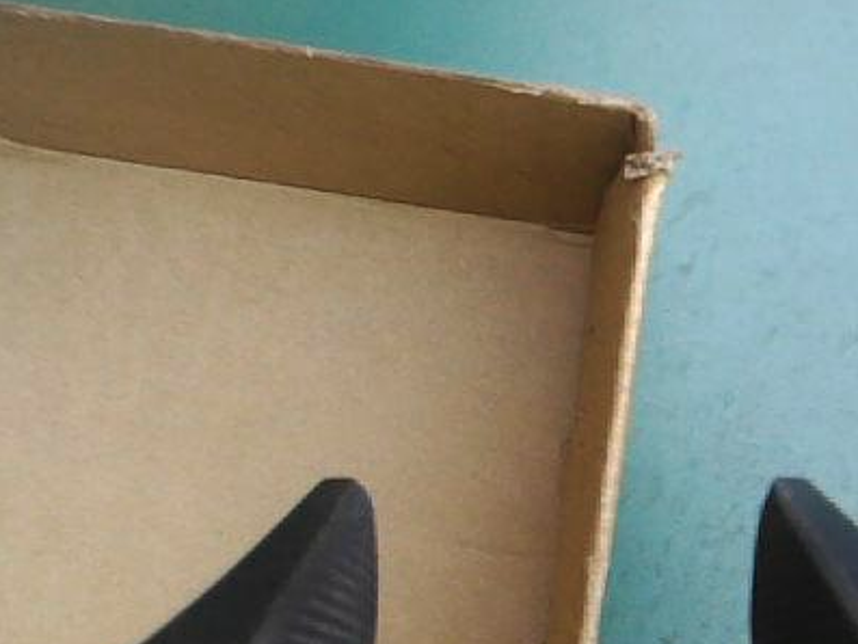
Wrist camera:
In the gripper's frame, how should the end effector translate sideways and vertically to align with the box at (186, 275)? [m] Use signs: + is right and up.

[-0.107, -0.037]

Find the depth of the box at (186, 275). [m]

0.311

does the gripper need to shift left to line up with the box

Yes

